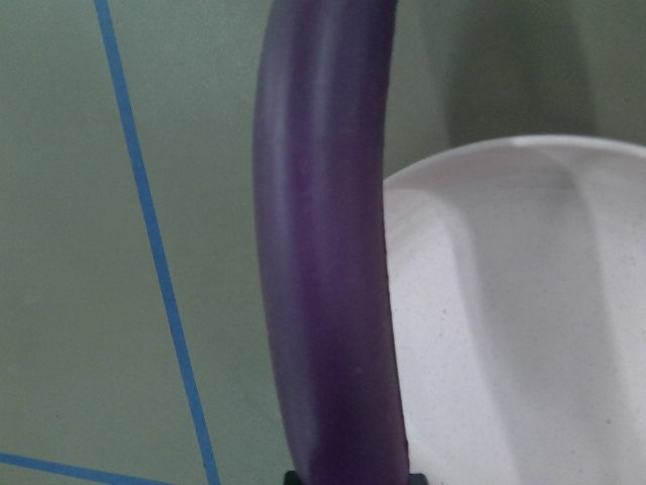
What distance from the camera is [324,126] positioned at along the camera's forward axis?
9.3 cm

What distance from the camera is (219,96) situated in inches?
9.70

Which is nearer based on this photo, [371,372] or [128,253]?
[371,372]

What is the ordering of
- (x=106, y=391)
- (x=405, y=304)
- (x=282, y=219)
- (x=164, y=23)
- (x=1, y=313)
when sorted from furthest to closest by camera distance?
(x=1, y=313) > (x=106, y=391) > (x=164, y=23) > (x=405, y=304) > (x=282, y=219)

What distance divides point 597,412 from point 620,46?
0.137m

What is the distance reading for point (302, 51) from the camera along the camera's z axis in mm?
93

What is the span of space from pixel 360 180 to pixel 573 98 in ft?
0.397

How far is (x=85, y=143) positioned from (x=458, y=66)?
0.775 feet

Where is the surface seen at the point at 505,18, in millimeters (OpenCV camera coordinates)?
(70, -86, 178)

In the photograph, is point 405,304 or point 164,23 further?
point 164,23

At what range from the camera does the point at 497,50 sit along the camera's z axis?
0.596 feet

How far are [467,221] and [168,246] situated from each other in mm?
179

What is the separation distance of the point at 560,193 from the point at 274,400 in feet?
0.604

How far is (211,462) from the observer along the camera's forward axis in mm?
301

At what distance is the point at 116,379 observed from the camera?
13.03 inches

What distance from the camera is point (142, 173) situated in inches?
11.11

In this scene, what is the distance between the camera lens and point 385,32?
0.096 meters

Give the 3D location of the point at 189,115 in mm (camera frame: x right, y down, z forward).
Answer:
(-74, -71, 258)

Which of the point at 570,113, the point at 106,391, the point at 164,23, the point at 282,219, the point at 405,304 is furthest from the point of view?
the point at 106,391

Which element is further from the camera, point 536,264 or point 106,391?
point 106,391

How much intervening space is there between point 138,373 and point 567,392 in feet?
0.855

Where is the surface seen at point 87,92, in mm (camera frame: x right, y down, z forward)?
(-147, -95, 292)

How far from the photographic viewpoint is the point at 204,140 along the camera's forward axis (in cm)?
25.6
